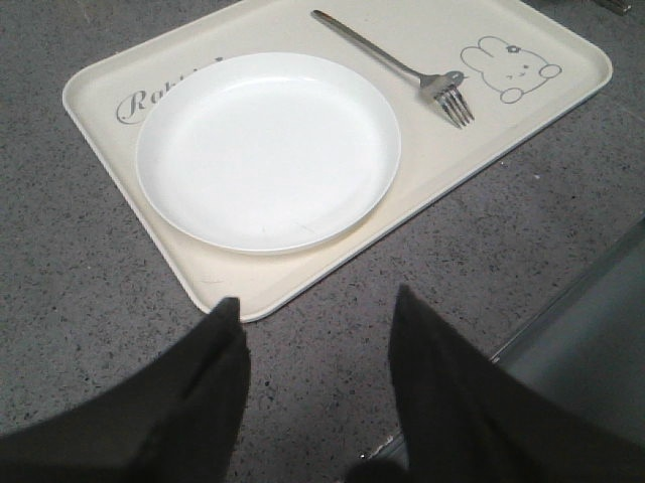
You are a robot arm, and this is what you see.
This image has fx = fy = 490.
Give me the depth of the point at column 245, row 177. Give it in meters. 0.35 m
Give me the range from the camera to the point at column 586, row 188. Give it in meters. 0.34 m
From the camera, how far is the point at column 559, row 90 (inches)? 16 in
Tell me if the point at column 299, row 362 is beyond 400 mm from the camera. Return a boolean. false
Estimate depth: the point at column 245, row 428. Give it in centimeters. 26 cm
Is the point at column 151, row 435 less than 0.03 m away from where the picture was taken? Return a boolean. false
